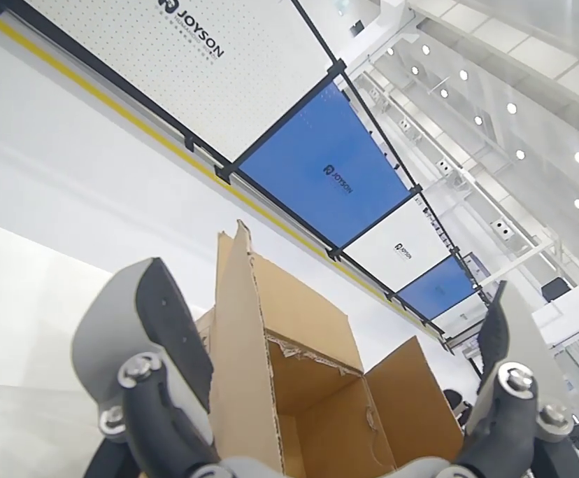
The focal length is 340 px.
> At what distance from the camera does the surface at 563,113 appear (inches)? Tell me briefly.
The z-distance from the camera to the surface at 563,113 is 260.4 in.
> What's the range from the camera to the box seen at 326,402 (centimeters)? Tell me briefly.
From where the picture was taken, the box seen at 326,402 is about 53.2 cm away.
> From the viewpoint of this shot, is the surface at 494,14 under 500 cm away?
no
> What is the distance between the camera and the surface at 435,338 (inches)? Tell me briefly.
From the viewpoint of this photo, the surface at 435,338 is 195.4 in away.
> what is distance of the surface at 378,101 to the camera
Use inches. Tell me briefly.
From the lens, the surface at 378,101 is about 342.3 in away.
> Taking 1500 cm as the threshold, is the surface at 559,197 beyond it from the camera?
no
